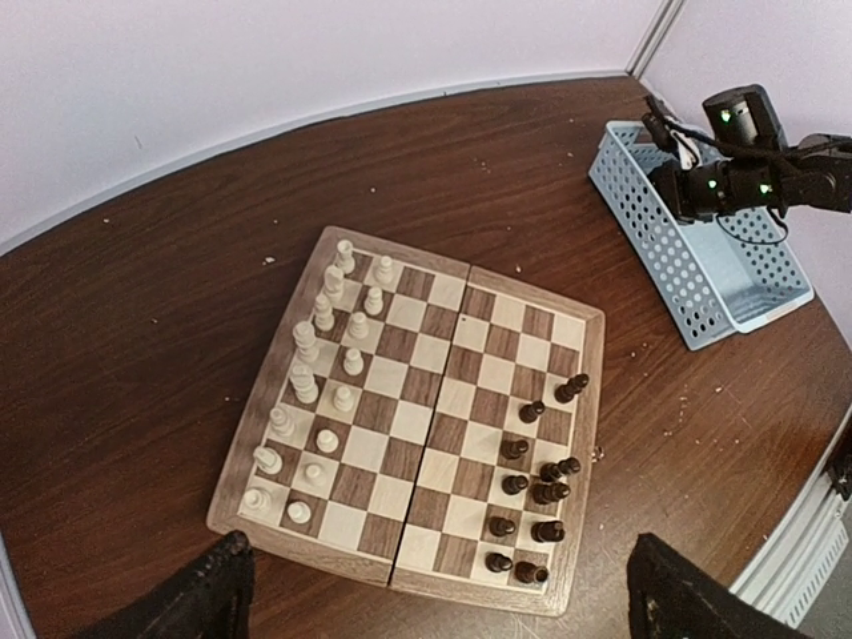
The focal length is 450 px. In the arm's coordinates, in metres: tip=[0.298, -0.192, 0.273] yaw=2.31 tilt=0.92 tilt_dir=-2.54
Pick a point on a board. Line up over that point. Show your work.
Board: pixel (466, 345)
Spot straight below the gripper: (387, 552)
Error right in the image ≈ 0.060 m
Error up in the image ≈ 0.171 m
Image right, in the arm's axes = (cos(yaw), sin(yaw)) = (cos(2.31), sin(2.31)) = (-0.674, 0.739)
Image up, in the arm's axes = (-sin(yaw), cos(yaw)) = (-0.739, -0.674)
Move = error right × image right + error up × image up = 0.060 × (-0.674, 0.739) + 0.171 × (-0.739, -0.674) = (-0.167, -0.071) m
Goal = tip + move = (0.298, -0.192) + (-0.167, -0.071) = (0.131, -0.263) m
Length of the move = √((-0.167)² + (-0.071)²) = 0.181 m
Lined up before moving (within 0.02 m)? 0.181 ≥ 0.02, so no
